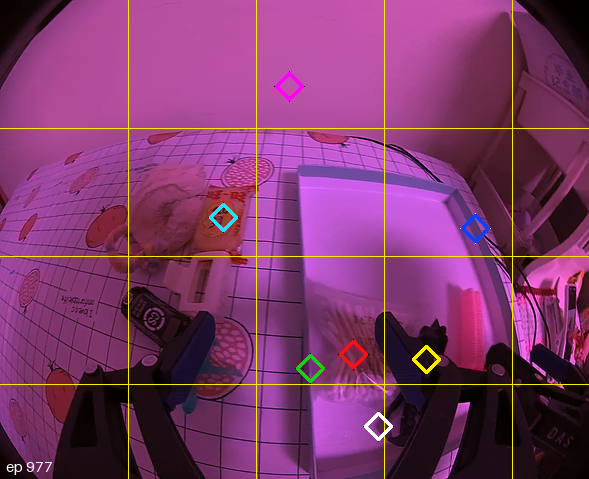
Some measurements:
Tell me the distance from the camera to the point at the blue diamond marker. About 21.9 centimeters
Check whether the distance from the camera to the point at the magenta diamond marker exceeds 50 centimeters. No
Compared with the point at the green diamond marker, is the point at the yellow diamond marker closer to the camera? Yes
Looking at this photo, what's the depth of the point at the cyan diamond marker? About 19.2 centimeters
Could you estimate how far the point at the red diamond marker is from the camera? About 13.4 centimeters
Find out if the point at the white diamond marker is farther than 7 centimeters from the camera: Yes
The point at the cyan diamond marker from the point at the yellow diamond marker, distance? About 18.1 centimeters
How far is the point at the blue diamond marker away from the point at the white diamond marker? About 25.1 centimeters
